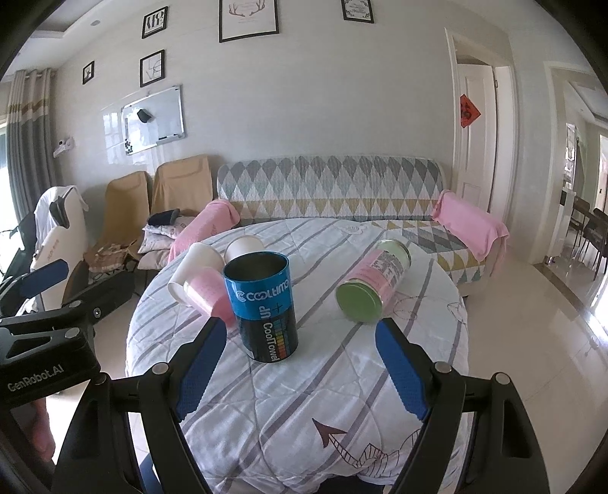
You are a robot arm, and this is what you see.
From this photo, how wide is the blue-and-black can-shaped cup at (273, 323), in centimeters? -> 5.7 cm
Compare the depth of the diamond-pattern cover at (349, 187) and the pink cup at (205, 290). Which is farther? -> The diamond-pattern cover
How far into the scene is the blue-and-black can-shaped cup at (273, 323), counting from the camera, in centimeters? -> 21.2 cm
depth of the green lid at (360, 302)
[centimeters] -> 26.9 cm
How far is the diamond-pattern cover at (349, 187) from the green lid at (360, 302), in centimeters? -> 123.7 cm
